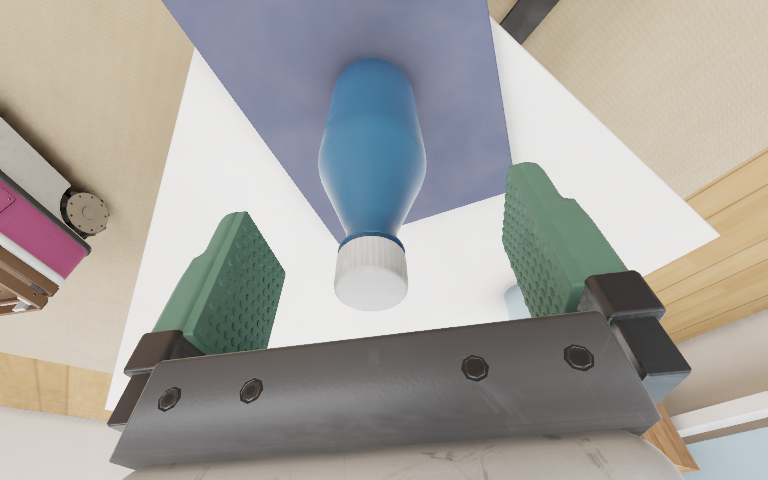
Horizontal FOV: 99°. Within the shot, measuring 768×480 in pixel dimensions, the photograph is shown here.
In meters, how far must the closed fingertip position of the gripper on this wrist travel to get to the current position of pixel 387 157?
0.039

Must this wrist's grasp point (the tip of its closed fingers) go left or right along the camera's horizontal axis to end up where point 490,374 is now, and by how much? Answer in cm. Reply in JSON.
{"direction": "right", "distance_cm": 2.0}

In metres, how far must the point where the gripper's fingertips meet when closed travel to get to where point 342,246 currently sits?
0.017

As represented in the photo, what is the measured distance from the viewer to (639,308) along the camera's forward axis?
6.7 centimetres

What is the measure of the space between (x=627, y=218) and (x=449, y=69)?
27.2 cm

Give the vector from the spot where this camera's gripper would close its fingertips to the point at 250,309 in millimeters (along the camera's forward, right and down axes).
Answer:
(-16, -45, 30)

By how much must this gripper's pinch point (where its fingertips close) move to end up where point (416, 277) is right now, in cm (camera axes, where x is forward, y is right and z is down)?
(29.6, 4.3, 5.4)

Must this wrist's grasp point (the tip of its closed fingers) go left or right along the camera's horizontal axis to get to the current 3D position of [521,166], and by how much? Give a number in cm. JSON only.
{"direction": "right", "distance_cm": 4.7}

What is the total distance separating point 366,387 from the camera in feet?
0.200

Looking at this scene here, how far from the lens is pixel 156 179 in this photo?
0.851m

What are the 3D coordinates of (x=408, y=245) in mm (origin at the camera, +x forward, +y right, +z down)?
(385, 29, 6)

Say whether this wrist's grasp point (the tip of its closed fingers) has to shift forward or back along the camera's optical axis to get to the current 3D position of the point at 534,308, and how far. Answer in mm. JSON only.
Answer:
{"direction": "back", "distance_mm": 24}

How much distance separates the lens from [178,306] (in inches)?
3.69

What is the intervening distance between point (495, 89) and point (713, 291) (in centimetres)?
157.9

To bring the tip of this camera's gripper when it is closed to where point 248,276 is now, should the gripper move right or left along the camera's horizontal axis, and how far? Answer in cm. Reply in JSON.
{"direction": "left", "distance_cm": 4.7}

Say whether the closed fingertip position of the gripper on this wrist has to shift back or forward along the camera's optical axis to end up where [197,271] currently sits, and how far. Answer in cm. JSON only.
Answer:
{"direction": "back", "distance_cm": 2.8}

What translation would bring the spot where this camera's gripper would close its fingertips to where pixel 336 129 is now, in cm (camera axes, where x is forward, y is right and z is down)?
(3.4, -2.3, -5.0)

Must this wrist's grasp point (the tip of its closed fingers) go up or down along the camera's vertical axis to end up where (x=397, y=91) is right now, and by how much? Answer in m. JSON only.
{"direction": "up", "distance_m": 0.082}

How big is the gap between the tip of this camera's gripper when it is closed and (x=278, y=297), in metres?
0.053

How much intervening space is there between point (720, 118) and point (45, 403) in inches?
126.86
